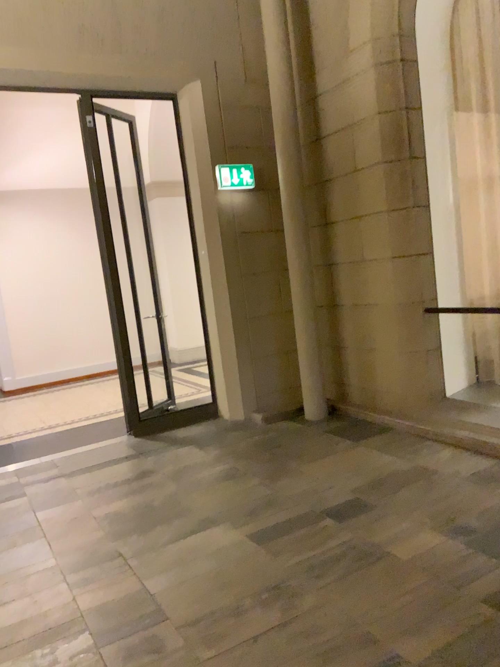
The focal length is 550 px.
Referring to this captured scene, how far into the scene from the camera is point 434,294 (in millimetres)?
4668

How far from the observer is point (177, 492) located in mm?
3672

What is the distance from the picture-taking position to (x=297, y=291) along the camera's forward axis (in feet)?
16.1

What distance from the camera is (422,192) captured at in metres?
4.57

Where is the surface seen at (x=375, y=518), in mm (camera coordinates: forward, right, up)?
(3010, 684, -1042)

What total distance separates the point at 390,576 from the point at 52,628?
1481 millimetres

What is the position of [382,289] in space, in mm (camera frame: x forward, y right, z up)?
(4820, 1164, 321)

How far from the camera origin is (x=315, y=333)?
4.99m

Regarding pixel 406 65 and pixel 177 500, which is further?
pixel 406 65

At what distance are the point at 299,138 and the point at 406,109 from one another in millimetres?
906

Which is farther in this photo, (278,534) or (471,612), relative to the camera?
(278,534)

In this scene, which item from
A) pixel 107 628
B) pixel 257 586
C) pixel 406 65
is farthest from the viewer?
pixel 406 65

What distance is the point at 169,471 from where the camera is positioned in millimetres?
4070

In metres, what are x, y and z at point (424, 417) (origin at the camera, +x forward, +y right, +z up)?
(4.47, 1.41, -0.73)

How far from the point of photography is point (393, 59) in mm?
4461

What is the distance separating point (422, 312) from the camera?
4.64 metres

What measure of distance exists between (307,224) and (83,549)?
3.14m

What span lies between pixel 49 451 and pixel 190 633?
2.95 metres

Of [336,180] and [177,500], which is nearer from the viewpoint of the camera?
[177,500]

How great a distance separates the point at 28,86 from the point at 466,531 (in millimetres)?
4305

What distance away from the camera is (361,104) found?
461 centimetres

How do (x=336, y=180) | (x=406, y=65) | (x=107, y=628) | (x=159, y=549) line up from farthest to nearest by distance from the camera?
(x=336, y=180) > (x=406, y=65) > (x=159, y=549) > (x=107, y=628)

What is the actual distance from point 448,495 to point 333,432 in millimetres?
1561
